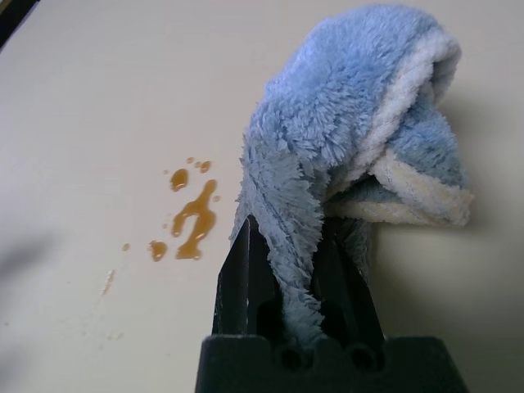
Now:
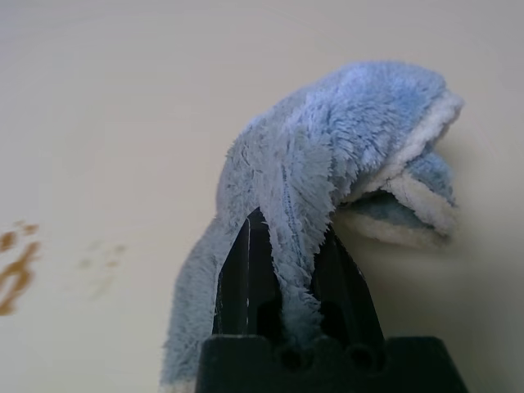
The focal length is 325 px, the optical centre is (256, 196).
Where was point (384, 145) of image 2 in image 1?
moved
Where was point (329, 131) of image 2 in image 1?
moved
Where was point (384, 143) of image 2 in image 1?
moved
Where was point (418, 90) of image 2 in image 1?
moved
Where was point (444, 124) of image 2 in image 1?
moved
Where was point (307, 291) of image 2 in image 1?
on the gripper
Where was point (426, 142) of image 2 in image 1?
moved
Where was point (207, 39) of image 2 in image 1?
out of view
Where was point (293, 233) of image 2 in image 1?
moved
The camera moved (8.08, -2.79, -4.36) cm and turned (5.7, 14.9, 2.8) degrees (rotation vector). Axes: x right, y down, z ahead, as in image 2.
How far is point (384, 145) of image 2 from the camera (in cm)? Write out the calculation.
Same point in image 1: it moved, so can't triangulate
Depth: about 10.7 cm
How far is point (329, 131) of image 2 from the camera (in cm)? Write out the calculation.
Same point in image 1: it moved, so can't triangulate
Depth: about 10.3 cm
